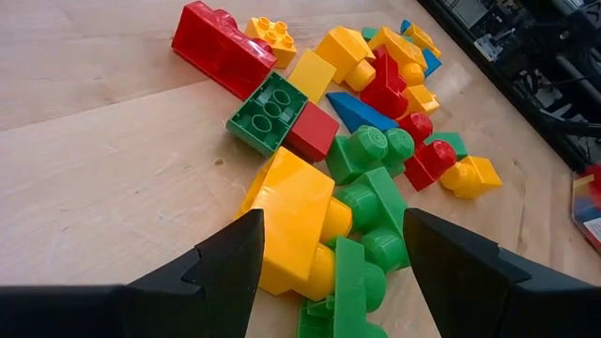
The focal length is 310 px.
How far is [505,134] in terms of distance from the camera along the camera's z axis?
484 millimetres

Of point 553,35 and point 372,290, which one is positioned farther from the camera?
point 553,35

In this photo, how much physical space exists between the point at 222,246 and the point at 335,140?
0.510 feet

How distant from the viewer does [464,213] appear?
297mm

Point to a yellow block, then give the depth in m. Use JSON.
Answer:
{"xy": [292, 221], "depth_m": 0.147}

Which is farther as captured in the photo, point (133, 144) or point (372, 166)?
point (372, 166)

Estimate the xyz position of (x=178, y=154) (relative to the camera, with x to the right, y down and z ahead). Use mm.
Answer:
(-69, -10, 169)

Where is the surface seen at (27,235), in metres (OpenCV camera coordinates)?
(-0.107, 0.024, 0.117)

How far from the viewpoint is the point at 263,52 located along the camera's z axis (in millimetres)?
204

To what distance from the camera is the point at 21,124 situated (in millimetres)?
135

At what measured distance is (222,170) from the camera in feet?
0.58

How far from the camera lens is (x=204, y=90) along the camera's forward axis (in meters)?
0.20

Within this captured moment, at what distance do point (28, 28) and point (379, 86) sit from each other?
0.827 feet

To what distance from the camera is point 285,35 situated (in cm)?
24.8

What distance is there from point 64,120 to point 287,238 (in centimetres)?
12.2

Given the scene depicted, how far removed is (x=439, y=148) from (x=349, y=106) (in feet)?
0.28

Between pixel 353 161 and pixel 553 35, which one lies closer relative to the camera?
pixel 353 161

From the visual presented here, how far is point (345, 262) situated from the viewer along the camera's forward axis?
148 mm
